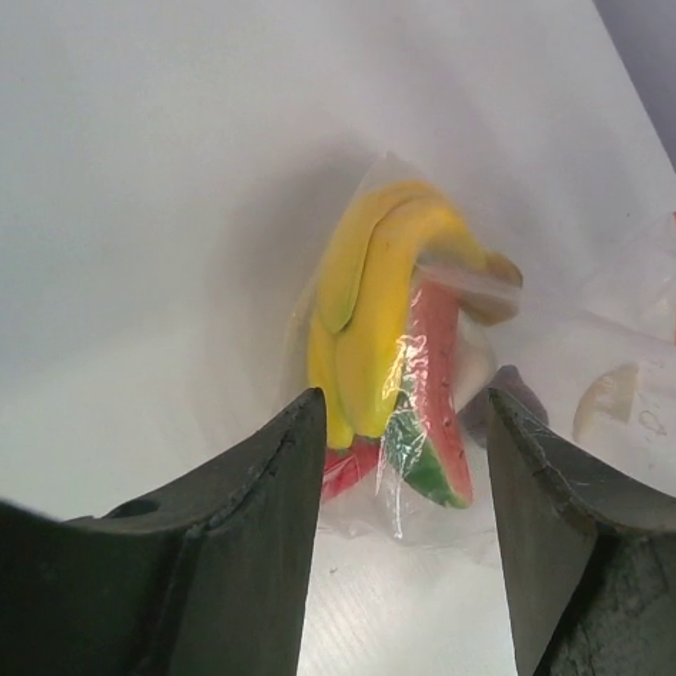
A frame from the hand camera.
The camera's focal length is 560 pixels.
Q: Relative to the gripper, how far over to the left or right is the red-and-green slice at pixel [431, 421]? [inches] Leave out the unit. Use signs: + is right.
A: 0.5
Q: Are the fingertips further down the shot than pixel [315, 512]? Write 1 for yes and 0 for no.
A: 0
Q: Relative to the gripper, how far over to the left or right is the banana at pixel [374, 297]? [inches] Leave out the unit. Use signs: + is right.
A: -0.6
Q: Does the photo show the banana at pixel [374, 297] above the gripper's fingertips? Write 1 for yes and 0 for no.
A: 1
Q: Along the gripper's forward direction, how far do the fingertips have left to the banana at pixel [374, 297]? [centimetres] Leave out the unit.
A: 10.5
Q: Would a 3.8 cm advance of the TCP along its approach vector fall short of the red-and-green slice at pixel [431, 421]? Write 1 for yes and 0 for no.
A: 1
